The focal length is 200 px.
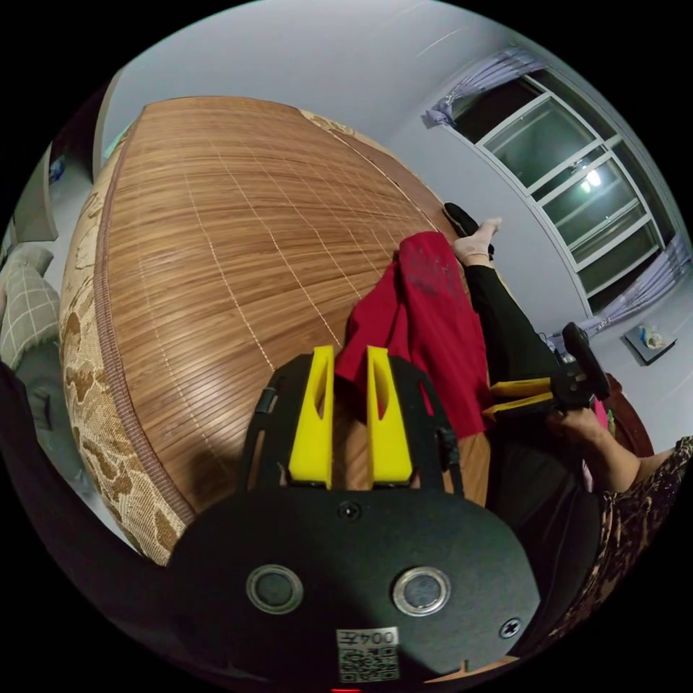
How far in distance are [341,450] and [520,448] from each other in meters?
0.357

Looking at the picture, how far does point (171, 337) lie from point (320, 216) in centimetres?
27.3

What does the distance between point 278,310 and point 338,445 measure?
13.3 centimetres

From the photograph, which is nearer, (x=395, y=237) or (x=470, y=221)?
(x=395, y=237)

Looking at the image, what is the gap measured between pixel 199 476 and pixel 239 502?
0.306 ft

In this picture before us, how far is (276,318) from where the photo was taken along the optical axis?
0.580 feet

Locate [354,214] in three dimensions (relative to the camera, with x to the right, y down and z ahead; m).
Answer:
(0.010, -0.265, 0.339)

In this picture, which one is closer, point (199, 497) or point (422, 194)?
point (199, 497)

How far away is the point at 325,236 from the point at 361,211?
0.552 feet

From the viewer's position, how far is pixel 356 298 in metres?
0.250

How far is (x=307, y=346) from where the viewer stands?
185mm

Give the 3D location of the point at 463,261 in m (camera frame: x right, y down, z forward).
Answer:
(0.402, -0.319, 0.605)

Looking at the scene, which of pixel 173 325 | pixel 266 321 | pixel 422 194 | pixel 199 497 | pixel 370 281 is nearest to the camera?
pixel 199 497

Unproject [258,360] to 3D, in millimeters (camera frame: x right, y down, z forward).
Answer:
(-73, 6, 154)

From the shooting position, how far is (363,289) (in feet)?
0.869

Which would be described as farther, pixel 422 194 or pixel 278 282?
pixel 422 194

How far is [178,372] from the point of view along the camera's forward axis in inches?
4.52

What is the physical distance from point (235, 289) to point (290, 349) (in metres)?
0.076

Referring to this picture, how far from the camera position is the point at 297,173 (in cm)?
30.1

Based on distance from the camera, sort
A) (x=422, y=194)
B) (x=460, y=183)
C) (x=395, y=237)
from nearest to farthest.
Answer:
(x=395, y=237) → (x=422, y=194) → (x=460, y=183)

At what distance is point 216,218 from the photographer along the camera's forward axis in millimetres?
174

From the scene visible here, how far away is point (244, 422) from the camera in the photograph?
13.1cm

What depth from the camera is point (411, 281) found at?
0.956 feet
